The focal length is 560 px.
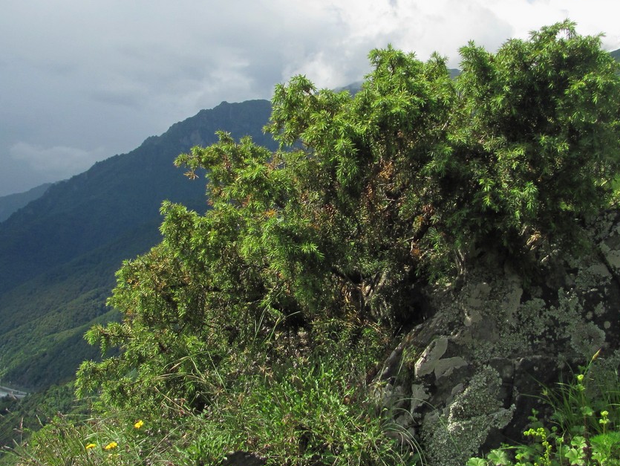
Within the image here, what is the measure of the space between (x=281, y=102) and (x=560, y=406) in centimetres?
468

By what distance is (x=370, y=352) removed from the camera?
19.7 feet

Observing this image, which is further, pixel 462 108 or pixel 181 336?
pixel 181 336

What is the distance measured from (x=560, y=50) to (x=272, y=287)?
13.1ft

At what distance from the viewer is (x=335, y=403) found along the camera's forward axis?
513 centimetres

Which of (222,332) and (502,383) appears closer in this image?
(502,383)

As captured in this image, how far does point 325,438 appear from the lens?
4911 mm

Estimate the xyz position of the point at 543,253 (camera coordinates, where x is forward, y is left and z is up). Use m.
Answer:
(5.67, -2.32, -0.20)

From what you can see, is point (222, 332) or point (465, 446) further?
point (222, 332)

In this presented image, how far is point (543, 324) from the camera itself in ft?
17.9

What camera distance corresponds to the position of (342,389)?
5.52m

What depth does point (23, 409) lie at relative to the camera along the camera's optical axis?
278 inches

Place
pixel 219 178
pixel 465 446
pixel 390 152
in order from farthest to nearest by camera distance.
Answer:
pixel 219 178, pixel 390 152, pixel 465 446

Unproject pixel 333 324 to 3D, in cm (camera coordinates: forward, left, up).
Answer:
(649, -27, -105)

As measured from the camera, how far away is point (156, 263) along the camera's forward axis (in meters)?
8.15

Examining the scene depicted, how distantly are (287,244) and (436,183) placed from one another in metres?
1.61

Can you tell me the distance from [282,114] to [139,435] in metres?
4.23

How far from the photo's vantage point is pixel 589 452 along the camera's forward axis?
4679 millimetres

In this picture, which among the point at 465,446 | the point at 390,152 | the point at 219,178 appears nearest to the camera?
the point at 465,446

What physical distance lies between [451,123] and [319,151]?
1.43 m

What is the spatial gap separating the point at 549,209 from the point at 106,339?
6.59 m

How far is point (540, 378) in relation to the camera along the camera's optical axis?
5.14 metres

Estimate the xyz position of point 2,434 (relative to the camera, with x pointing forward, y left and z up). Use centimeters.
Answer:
(693, 390, -255)
